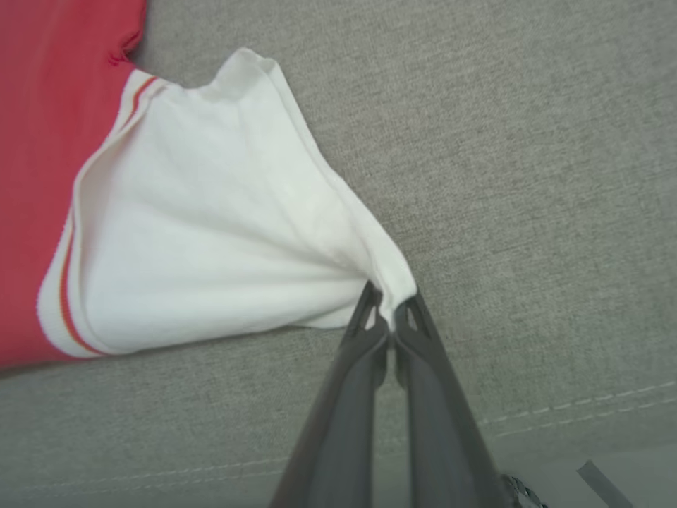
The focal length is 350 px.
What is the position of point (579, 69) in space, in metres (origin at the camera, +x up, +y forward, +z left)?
(0.062, 0.106, -0.081)

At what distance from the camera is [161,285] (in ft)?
0.436

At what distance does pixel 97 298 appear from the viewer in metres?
0.138

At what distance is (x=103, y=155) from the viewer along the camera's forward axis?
0.144 meters

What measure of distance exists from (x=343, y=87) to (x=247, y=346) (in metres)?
0.103

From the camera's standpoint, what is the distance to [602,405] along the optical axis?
0.098 m

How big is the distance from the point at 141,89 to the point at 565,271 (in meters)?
0.175

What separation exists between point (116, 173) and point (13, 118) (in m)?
0.076

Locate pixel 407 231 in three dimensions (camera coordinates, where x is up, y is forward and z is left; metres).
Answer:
(0.008, 0.116, -0.024)

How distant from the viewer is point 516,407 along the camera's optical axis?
4.13 inches

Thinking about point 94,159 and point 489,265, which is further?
point 94,159

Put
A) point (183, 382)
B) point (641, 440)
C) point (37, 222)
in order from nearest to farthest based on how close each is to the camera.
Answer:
point (641, 440), point (183, 382), point (37, 222)

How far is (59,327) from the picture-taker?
14.2 cm

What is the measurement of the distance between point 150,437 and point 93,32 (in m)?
0.179

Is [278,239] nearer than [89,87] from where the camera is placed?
Yes

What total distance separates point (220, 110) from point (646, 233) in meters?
0.153

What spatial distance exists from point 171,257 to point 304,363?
0.203 feet

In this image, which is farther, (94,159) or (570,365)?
(94,159)

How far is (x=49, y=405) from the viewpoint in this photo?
0.156 m

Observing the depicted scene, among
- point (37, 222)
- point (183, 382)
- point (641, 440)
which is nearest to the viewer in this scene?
point (641, 440)

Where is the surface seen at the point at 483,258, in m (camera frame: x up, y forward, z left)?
(-0.002, 0.108, -0.047)

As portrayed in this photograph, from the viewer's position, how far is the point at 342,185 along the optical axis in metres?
0.117

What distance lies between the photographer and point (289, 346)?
0.415ft
